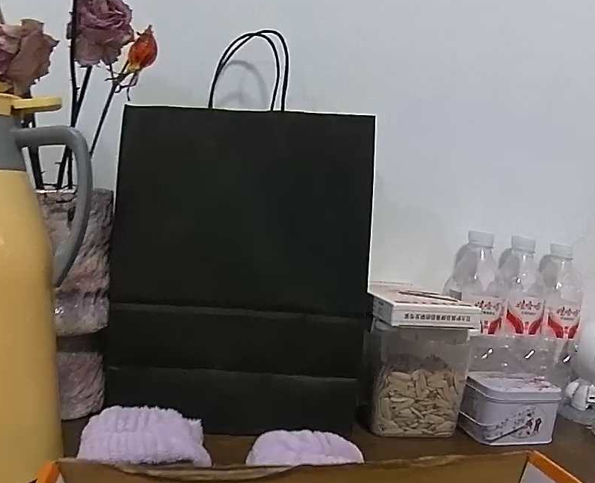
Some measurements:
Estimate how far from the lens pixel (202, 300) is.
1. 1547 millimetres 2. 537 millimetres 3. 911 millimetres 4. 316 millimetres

2. 537 millimetres

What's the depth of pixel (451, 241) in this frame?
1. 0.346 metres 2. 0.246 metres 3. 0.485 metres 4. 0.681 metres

4. 0.681 metres

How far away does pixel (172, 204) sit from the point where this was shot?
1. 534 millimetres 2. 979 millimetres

1. 534 millimetres

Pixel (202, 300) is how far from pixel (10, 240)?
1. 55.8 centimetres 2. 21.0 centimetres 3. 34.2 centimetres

2. 21.0 centimetres

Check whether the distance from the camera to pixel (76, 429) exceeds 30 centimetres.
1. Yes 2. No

1. Yes

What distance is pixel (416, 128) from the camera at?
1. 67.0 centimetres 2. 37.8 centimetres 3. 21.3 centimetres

1. 67.0 centimetres

